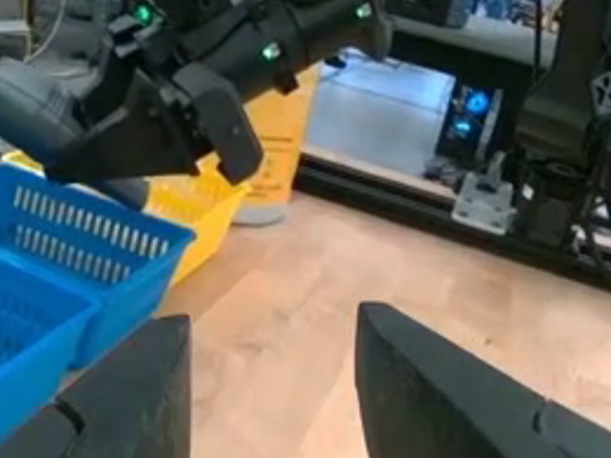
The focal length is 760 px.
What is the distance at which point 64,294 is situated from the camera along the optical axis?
368mm

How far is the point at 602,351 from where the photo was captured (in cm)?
59.0

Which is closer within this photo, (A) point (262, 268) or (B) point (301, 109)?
(A) point (262, 268)

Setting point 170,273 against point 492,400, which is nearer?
point 492,400

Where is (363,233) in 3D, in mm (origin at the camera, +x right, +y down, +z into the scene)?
(49, 4, 703)

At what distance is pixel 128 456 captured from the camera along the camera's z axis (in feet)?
0.209

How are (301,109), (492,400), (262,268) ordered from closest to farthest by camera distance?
(492,400), (262,268), (301,109)

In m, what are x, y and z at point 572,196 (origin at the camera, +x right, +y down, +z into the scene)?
(0.234, -0.030, 0.715)

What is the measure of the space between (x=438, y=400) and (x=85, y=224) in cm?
43.4

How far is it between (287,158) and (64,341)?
34.0 cm

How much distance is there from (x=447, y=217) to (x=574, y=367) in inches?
8.97

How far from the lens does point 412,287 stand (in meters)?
0.617

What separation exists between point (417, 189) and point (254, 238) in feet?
0.799

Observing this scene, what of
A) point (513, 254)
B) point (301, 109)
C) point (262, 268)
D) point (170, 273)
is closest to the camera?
point (170, 273)

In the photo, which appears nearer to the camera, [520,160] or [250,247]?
[250,247]

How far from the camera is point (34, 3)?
461.3 cm

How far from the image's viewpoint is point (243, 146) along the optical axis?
36.4cm

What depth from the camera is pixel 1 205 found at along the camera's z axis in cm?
49.2

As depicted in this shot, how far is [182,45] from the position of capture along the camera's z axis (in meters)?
0.400

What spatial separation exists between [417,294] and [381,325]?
51.0 centimetres

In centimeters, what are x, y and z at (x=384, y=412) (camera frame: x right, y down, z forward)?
(0.9, 2.2, 9.6)

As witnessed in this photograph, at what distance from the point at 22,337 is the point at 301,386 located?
0.529ft

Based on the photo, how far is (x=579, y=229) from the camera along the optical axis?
2.429 feet
